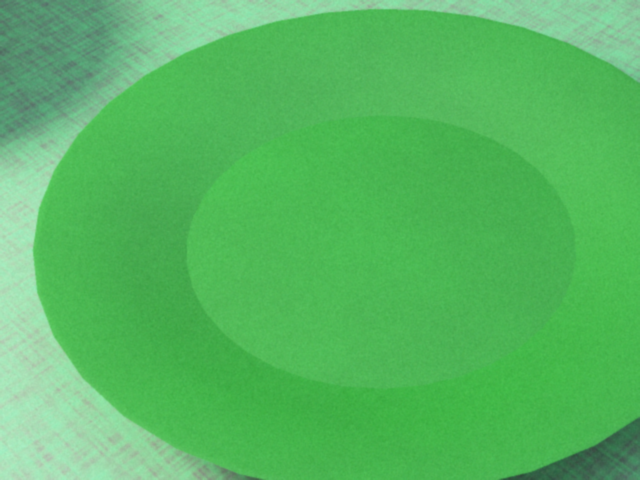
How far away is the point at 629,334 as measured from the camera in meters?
0.424

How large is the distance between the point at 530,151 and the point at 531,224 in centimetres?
4.3

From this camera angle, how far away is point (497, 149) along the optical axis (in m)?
0.514

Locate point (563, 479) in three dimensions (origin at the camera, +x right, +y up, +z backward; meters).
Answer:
(0.080, -0.079, -0.399)

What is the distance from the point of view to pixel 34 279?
47.6 centimetres

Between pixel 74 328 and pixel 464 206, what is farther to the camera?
pixel 464 206

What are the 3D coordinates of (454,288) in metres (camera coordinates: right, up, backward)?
(0.051, -0.018, -0.457)

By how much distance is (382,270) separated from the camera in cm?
46.5

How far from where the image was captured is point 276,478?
37.7cm

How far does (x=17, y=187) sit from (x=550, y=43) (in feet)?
0.789

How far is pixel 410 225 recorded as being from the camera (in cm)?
48.3

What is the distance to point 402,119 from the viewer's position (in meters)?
0.531

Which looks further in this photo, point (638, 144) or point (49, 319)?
point (638, 144)

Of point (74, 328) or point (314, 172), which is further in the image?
point (314, 172)

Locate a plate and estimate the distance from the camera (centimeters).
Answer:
(358, 249), 47.4 centimeters

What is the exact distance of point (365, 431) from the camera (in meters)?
0.402

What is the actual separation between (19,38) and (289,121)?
157 millimetres

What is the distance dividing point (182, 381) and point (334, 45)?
0.199 m
